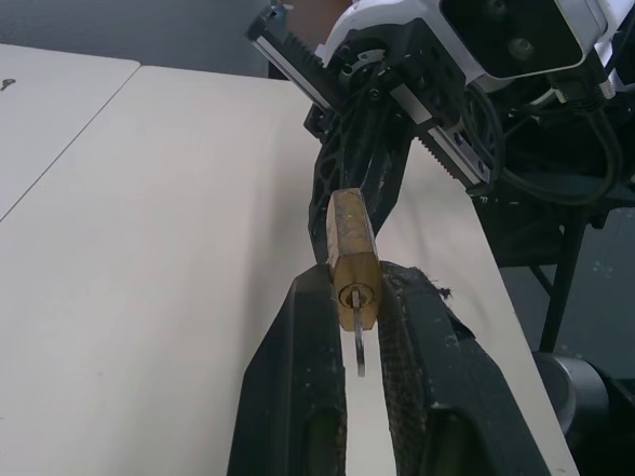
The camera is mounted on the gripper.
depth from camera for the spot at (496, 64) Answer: It's roughly 153 millimeters from the lens.
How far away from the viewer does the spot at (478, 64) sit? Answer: I'd say 155 millimeters.
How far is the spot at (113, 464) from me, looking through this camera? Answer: I'd say 197 millimeters.
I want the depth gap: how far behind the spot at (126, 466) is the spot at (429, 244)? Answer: Roughly 149 millimeters farther from the camera.
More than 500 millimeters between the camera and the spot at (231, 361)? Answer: no
